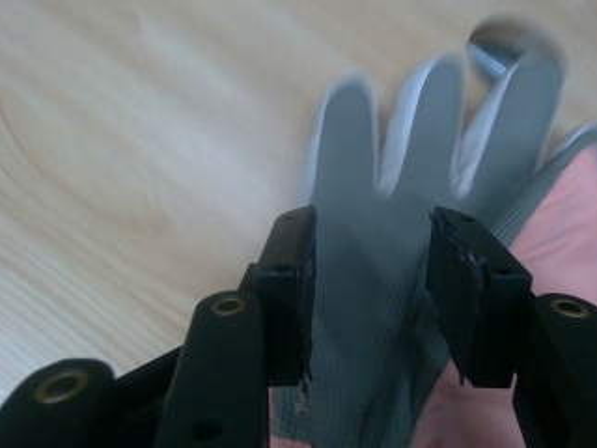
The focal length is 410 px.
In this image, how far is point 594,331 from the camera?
0.191 feet

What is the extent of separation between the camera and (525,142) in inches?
5.47

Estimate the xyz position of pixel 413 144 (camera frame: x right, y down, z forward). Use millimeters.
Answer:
(39, -27, 134)

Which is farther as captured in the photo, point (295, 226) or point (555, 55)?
point (555, 55)

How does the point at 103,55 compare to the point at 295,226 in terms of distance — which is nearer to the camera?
the point at 295,226

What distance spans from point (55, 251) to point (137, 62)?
0.275ft

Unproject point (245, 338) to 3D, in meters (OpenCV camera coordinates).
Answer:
(-0.008, 0.017, 0.062)

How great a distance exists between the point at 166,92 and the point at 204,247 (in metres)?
0.069

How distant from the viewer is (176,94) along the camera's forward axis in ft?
0.563

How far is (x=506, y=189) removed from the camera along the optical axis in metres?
0.133

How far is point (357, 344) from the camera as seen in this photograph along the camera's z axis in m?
0.115

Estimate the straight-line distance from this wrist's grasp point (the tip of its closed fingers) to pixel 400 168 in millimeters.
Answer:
32

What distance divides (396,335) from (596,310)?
6.2 cm

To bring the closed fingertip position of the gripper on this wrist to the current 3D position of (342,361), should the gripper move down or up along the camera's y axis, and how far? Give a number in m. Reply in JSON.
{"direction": "down", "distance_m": 0.032}

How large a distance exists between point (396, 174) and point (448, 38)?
4.17 inches

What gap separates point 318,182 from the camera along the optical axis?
12.3 centimetres

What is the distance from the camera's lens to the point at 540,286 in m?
0.145

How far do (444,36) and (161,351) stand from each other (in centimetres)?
18.4

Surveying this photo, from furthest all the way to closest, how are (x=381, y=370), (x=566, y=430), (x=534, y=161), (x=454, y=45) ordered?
1. (x=454, y=45)
2. (x=534, y=161)
3. (x=381, y=370)
4. (x=566, y=430)

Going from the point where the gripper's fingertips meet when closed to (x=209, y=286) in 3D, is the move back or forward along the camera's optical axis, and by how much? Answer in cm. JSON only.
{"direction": "forward", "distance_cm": 3.5}

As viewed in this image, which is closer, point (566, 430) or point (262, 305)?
point (566, 430)

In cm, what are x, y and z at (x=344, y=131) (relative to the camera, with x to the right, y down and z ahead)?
(1.5, -3.1, 13.3)

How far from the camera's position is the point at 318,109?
17.2 cm

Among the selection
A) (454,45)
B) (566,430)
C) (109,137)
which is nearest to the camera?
(566,430)

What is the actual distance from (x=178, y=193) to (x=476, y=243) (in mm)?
114

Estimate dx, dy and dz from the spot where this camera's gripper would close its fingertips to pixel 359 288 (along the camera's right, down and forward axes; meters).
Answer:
(0.000, 0.013, 0.009)

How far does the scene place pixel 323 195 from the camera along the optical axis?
0.399 ft
